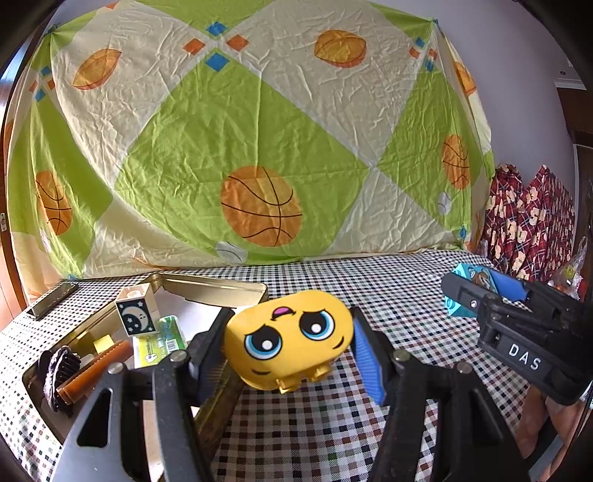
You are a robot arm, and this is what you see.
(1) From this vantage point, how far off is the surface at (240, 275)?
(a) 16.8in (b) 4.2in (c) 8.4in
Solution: a
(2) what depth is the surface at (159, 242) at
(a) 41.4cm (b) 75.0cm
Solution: a
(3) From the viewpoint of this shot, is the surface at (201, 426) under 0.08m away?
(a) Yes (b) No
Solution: b
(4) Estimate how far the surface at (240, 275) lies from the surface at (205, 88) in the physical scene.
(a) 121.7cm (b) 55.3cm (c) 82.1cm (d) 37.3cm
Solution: d
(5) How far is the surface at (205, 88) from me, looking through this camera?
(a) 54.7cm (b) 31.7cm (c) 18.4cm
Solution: b
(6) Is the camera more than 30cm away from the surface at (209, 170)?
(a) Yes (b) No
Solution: a
